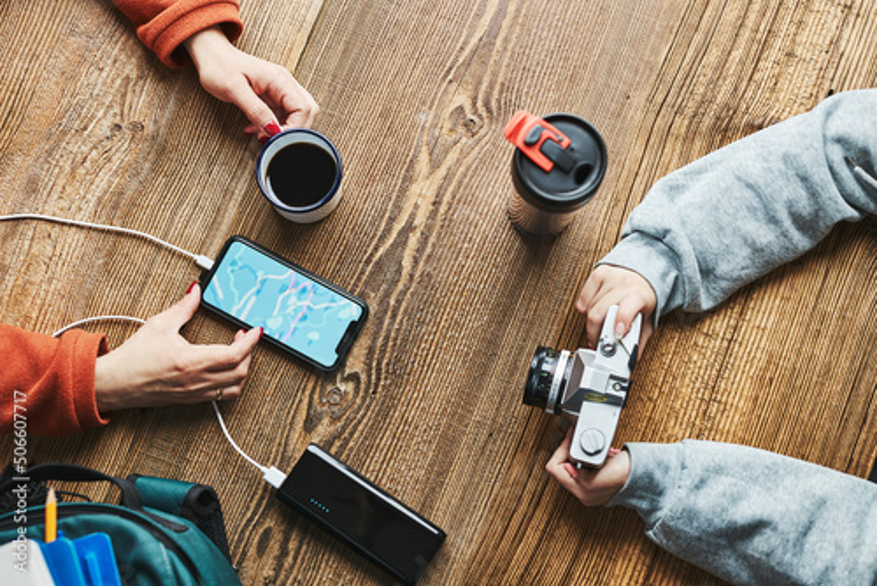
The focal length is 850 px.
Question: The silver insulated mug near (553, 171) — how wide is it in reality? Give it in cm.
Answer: About 7.1cm.

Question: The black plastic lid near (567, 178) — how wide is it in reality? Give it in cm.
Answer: About 7.8cm.

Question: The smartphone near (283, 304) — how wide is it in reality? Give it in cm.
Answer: About 7.6cm.

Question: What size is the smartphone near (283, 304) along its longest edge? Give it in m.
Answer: My estimate is 0.150m.

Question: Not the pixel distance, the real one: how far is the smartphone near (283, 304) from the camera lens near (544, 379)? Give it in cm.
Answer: Roughly 26.1cm in a straight line.

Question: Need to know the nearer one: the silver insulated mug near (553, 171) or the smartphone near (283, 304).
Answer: That's the silver insulated mug.

